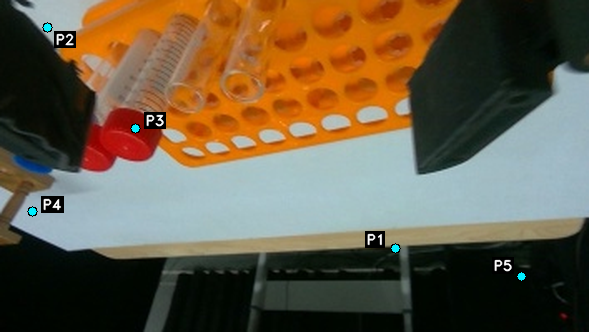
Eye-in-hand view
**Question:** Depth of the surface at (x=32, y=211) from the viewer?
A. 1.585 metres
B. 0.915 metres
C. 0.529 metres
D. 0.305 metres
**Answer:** C

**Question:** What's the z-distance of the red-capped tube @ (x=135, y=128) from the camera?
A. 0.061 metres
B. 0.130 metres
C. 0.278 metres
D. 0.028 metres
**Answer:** B

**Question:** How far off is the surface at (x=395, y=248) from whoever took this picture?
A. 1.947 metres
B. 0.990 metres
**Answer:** A

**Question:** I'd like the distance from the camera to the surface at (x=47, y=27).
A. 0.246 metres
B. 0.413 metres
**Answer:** A

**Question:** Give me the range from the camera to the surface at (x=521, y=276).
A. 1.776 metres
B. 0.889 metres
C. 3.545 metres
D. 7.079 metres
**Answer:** A

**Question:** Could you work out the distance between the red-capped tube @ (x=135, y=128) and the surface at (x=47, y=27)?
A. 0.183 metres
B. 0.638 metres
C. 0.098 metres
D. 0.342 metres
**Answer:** A

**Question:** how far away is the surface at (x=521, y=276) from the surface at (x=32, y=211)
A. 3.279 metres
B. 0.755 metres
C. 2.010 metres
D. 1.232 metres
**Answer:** C

